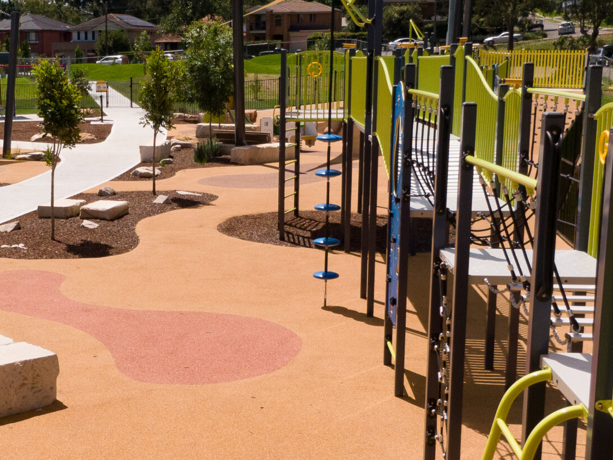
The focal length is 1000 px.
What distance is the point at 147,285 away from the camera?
42.4 feet

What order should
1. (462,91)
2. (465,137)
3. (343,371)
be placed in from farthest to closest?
(462,91) > (343,371) > (465,137)

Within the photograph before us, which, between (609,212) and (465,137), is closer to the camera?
(609,212)

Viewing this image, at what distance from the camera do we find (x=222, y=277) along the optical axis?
13495 mm

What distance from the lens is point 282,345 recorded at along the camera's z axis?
10.3 meters

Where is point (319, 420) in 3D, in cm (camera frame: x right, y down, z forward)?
(11, 158, 825)

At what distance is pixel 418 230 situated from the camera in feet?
57.6

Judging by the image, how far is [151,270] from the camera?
13.8 m

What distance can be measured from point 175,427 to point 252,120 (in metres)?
29.3

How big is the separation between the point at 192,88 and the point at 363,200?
1692 cm

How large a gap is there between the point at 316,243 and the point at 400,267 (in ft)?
10.0

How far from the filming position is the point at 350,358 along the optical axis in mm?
10022

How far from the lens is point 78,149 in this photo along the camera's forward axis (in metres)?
29.5

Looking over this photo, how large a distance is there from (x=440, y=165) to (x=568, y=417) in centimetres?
373

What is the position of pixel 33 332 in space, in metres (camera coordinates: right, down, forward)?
(-2.98, 1.11, 10.60)

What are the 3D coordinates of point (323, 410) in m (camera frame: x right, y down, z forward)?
(0.14, 1.54, 8.50)

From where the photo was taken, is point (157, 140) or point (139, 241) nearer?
point (139, 241)

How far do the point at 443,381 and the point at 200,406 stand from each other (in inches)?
92.5

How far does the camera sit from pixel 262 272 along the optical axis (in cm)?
1393

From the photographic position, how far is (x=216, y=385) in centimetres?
905

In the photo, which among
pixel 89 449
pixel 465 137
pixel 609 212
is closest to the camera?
pixel 609 212

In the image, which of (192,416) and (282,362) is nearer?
(192,416)

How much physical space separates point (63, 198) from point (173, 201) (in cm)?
234
